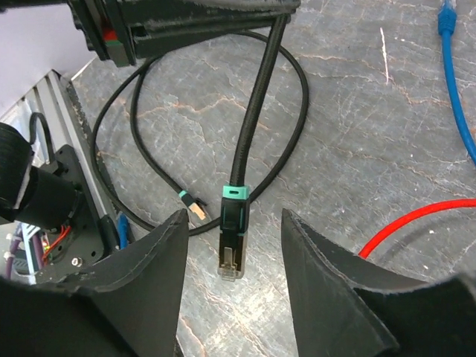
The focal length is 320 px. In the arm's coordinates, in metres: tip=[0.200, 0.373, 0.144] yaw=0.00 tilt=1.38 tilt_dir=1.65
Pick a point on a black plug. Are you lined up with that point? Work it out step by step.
Black plug: pixel (232, 238)
Going straight down, the gripper lands at: (234, 216)
Offset right in the image ≈ 0.002 m
Offset up in the image ≈ -0.013 m
Image right, in the arm's axes = (cos(yaw), sin(yaw)) = (cos(0.00), sin(0.00)) = (1.000, 0.000)
Image up, in the arm's axes = (-sin(yaw), cos(yaw)) = (0.000, 1.000)
Move = offset right * image right + offset up * image up = 0.002 * (1.000, 0.000) + (-0.013) * (0.000, 1.000) = (0.002, -0.013) m
Goal = tip + move = (0.200, 0.373) + (0.002, -0.013) = (0.202, 0.360) m
Distance to move = sqrt(0.002^2 + (-0.013)^2) = 0.013 m
Lined up (within 0.02 m)? 0.013 < 0.02, so yes
